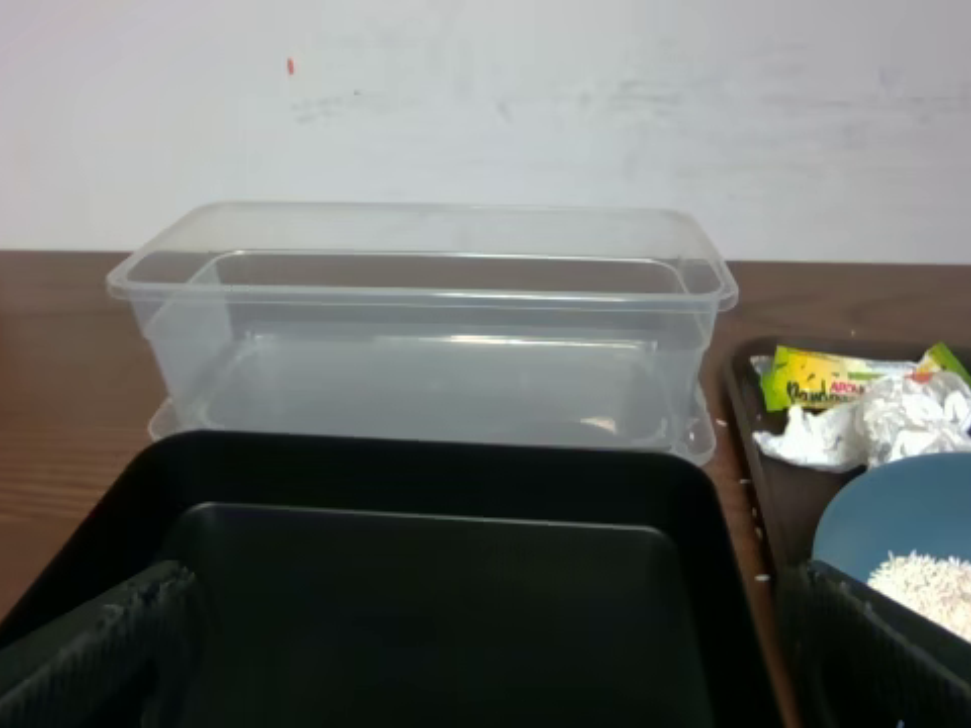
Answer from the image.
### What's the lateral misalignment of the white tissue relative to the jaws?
22.1 cm right

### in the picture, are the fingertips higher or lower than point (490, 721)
higher

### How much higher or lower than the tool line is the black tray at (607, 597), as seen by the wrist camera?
14.7 cm down

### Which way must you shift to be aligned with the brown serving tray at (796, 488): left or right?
right

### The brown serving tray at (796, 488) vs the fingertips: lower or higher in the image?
higher

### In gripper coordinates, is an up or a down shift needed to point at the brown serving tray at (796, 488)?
down

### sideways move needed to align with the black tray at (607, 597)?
5.3 cm right

